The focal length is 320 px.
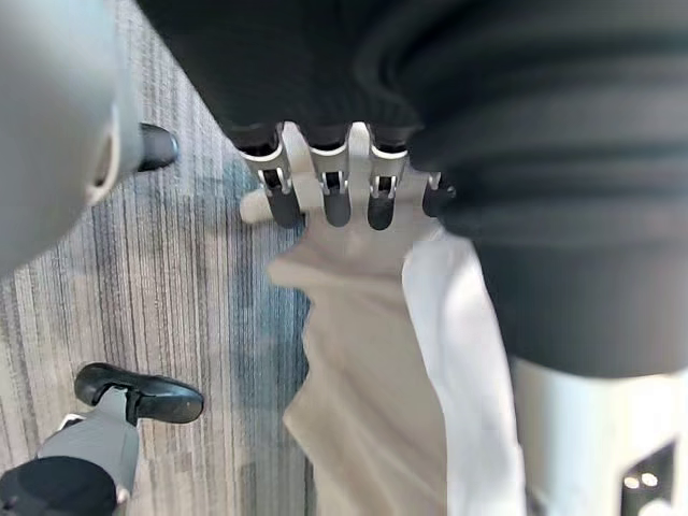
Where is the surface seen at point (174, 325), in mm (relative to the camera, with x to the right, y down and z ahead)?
(-324, 103, 591)

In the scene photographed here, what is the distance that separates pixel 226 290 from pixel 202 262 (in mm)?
67

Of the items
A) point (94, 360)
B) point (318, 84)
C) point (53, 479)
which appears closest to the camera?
point (318, 84)

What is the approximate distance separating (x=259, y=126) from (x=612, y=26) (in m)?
0.075

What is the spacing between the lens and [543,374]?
0.186 feet

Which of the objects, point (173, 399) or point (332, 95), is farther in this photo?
point (173, 399)

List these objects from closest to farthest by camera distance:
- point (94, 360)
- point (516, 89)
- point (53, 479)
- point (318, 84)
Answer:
point (516, 89) < point (318, 84) < point (53, 479) < point (94, 360)

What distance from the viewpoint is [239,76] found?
0.212ft

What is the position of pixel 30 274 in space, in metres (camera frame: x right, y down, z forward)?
(-0.497, 0.010, 0.500)

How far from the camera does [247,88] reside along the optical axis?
0.068 metres

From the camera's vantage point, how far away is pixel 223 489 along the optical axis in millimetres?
697

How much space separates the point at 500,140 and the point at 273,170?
0.104 m

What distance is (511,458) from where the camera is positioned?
0.233ft

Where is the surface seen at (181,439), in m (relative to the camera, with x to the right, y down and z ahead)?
(-0.333, 0.331, 0.633)

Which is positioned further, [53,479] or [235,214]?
[235,214]

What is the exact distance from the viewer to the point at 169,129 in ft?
1.746

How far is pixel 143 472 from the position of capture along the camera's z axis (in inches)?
24.24

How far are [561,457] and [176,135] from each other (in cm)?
63.5

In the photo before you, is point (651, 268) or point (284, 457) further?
point (284, 457)

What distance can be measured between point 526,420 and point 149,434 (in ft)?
2.420

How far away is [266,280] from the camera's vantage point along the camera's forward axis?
64.8 cm

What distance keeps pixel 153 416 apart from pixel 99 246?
12.22 inches

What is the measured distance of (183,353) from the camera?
0.606 metres
